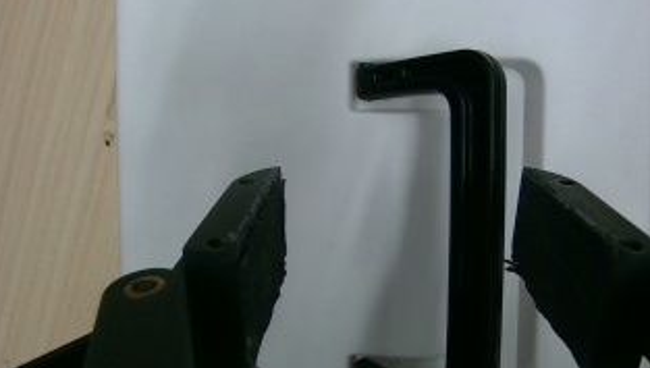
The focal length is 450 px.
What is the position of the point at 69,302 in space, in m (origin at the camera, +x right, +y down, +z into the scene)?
(-0.110, 0.051, 0.205)

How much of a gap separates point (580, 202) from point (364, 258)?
7.8 centimetres

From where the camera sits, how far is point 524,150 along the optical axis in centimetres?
13.5

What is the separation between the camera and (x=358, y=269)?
0.484ft

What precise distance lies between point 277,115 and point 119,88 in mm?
56

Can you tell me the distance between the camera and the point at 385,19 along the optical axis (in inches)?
5.47

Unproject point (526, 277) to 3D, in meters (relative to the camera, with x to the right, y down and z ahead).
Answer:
(0.045, 0.021, 0.097)

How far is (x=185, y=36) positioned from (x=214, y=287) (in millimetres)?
105

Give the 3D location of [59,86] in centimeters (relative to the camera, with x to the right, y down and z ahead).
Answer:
(-11.1, -4.1, 19.6)

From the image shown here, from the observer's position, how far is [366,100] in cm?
14.2

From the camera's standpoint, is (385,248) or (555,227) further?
(385,248)

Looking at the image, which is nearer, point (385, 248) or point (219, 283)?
point (219, 283)

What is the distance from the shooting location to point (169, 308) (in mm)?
65

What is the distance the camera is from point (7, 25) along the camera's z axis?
198 mm

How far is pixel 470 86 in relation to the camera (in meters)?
0.111

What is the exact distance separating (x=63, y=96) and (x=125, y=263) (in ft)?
0.272

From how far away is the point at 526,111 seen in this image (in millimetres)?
134

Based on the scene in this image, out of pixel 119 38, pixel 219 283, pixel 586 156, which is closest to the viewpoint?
pixel 219 283

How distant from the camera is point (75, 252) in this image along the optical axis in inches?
7.95

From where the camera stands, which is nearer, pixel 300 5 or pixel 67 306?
pixel 300 5

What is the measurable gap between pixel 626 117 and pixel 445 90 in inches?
2.41

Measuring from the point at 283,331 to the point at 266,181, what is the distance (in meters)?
0.076

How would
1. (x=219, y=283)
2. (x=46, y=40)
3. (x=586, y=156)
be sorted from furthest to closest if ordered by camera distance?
(x=46, y=40)
(x=586, y=156)
(x=219, y=283)
